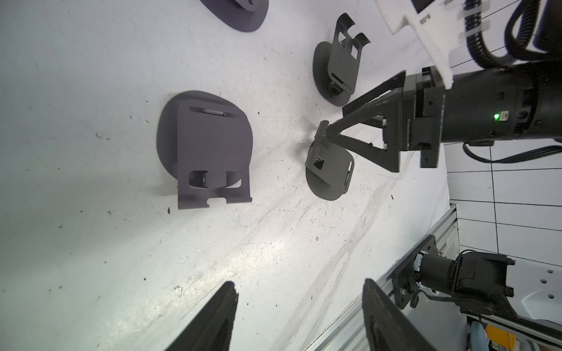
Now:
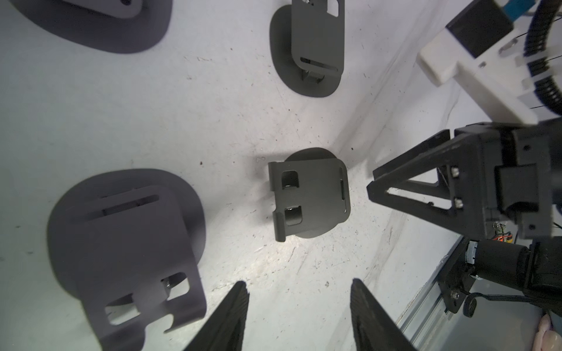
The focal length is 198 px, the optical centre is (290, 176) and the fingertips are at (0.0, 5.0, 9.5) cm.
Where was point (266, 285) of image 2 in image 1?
[278, 218]
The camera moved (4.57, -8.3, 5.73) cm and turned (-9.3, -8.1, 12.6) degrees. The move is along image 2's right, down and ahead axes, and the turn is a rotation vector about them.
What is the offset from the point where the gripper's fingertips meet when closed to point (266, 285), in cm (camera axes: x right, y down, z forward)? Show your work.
Same point in image 1: (278, 218)
Lens distortion: small
With the camera's turn undone = (278, 218) rotated by (9.3, 8.1, -12.6) degrees = (312, 184)
Parallax in y = 184 - 285 = -101 px
Pixels from centre = 184 - 176 = 8 px
Depth = (focal length * move down - pixels from centre * move ahead) / parallax = (198 * (-8.3) - 8 * 5.73) / (-101) = (-1643.4 - 45.84) / (-101) = -1689.24 / (-101) = 16.7 cm
Right of the camera ≈ -2.1 cm
Down from the camera ≈ 8.6 cm
Offset = (right, down, depth) - fingertips = (-2.1, 8.6, 16.7) - (0.0, 5.0, 9.5) = (-2.1, 3.6, 7.2) cm
Would closing now pinch that exact spot? no
